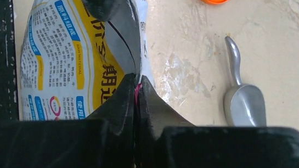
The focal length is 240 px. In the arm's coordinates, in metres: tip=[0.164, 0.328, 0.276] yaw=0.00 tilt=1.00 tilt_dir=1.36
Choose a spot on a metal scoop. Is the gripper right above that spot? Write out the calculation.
Metal scoop: pixel (243, 100)
Where the gripper would land: (88, 90)
Offset right in the image ≈ 0.291 m
Offset up in the image ≈ -0.019 m
Image right, in the arm's axes = (cos(yaw), sin(yaw)) = (cos(0.00), sin(0.00)) = (1.000, 0.000)
Image up, in the arm's axes = (-sin(yaw), cos(yaw)) = (0.000, 1.000)
Move = offset right * image right + offset up * image up = 0.291 * (1.000, 0.000) + (-0.019) * (0.000, 1.000) = (0.291, -0.019) m
Goal = tip + move = (0.164, 0.328) + (0.291, -0.019) = (0.455, 0.309) m
Length of the move = sqrt(0.291^2 + (-0.019)^2) = 0.292 m
Lined up (within 0.02 m)? 0.292 >= 0.02, so no
